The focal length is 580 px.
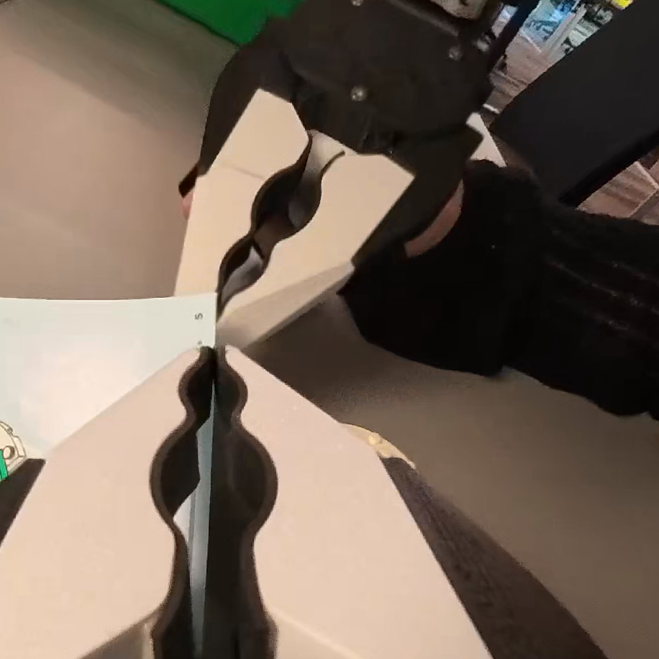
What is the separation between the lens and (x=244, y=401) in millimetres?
112

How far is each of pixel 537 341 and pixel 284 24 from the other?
0.225m

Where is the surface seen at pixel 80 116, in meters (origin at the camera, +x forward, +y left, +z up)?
(0.318, 0.139, 0.115)

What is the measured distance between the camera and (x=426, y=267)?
0.325m

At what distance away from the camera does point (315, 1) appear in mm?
231

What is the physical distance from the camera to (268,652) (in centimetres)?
6.7

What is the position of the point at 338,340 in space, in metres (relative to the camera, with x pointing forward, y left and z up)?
(0.294, -0.002, -0.008)

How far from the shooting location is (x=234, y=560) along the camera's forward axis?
0.173 m

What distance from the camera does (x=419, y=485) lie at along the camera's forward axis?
9.3cm

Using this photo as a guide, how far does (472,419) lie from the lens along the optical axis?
29.9cm

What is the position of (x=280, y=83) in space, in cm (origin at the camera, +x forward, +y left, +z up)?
(21.7, 2.0, 8.3)

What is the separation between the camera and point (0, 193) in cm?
24.0

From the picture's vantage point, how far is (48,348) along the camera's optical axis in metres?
0.180
